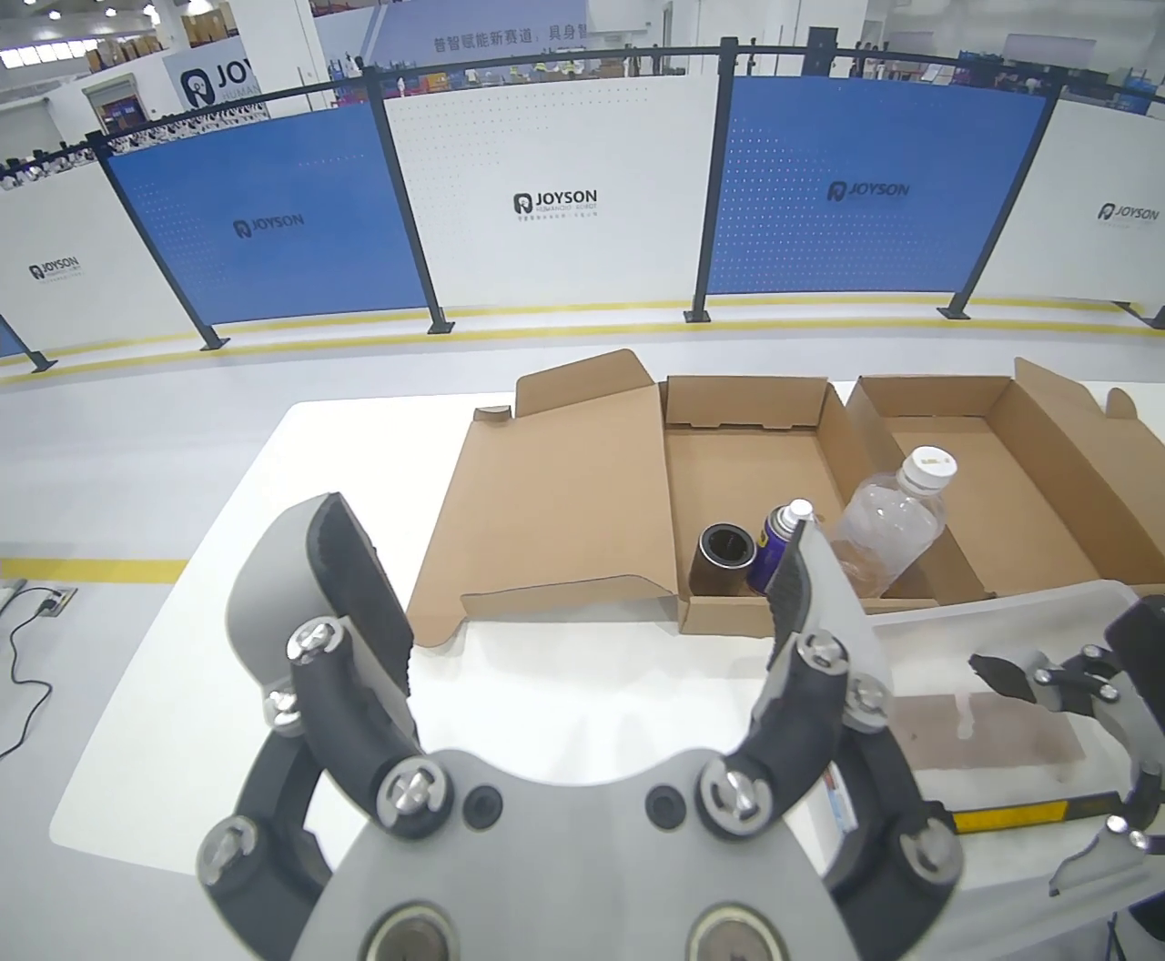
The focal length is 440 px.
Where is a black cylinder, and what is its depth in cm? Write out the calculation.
Position in the image: (725, 549)
Edge pixels: (695, 554), (746, 569)
Size in the image = √((746 − 695)² + (569 − 554)²) = 53 px
Actual size ≈ 4.5 cm
Distance from the camera = focal length × actual size / size in the image = 440 × 4.5 / 53 = 37.4 cm
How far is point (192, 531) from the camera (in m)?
1.585
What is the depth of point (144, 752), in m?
0.364
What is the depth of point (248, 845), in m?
0.063
